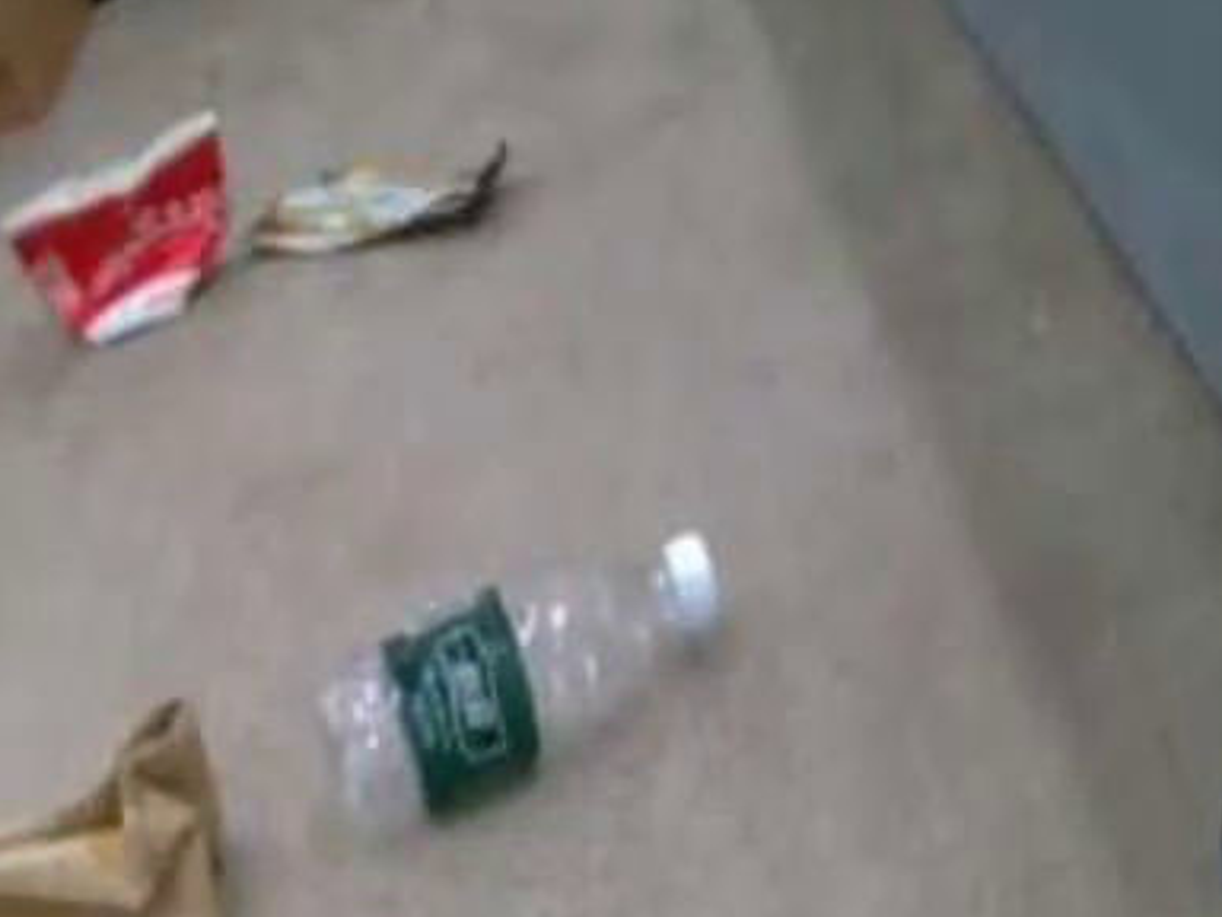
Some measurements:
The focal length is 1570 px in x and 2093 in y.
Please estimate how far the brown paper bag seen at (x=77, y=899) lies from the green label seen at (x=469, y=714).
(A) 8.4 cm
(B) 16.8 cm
B
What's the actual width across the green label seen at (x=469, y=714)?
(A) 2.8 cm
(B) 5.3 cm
B
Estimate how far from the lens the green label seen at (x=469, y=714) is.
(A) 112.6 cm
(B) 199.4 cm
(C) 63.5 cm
C
